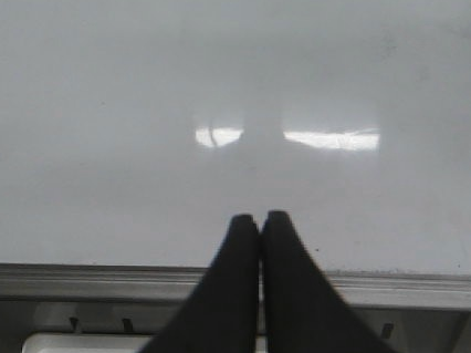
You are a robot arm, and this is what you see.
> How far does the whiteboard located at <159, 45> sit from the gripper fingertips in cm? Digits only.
20.9
